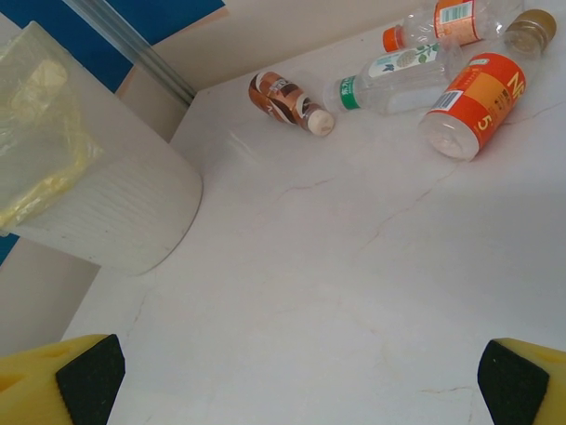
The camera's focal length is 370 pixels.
Q: Treating the picture as a map oriented with south at the top, which is further south: the orange-capped bottle located at <446, 20> or the big orange-labelled bottle located at <474, 103>?
A: the orange-capped bottle
Q: Suppose the image is rotated 180 degrees. Which of the big orange-labelled bottle located at <474, 103> or the orange-capped bottle located at <446, 20> would end up nearer the top edge?
A: the big orange-labelled bottle
